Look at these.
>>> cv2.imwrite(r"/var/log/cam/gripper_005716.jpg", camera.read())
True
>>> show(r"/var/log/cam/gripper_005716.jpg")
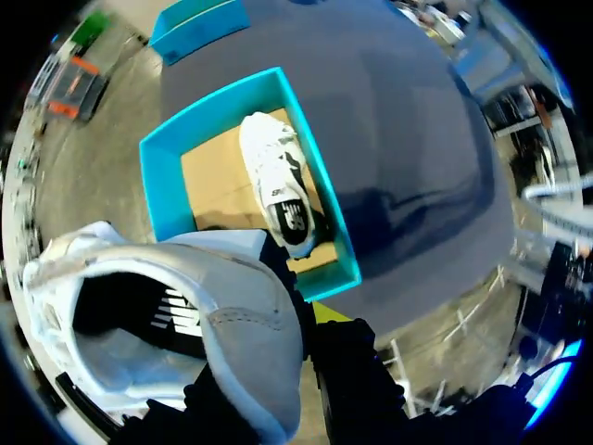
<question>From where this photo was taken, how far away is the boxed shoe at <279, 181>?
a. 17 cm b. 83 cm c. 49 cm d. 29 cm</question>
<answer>d</answer>
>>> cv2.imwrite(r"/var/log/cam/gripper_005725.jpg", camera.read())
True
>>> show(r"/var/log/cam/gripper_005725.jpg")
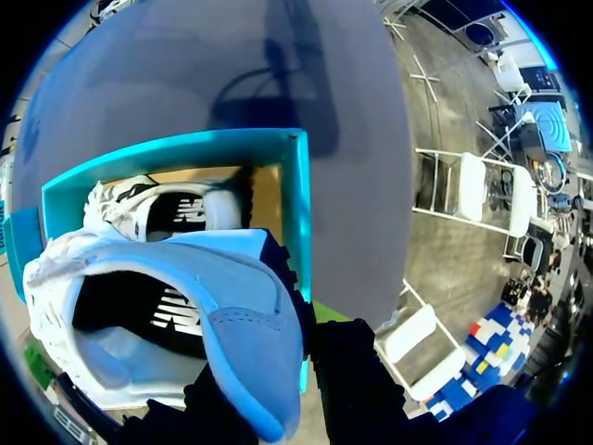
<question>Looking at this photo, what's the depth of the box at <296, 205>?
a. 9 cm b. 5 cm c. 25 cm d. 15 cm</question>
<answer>d</answer>
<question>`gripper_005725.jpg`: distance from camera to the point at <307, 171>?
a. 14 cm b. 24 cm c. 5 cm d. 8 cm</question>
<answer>a</answer>
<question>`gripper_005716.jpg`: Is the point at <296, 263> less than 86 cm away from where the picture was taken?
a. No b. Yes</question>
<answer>b</answer>
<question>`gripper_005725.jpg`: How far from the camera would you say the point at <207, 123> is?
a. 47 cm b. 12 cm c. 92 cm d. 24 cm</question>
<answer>d</answer>
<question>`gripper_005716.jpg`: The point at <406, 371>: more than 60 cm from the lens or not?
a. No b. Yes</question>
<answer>b</answer>
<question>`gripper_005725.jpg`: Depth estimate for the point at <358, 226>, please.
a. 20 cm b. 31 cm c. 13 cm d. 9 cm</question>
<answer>b</answer>
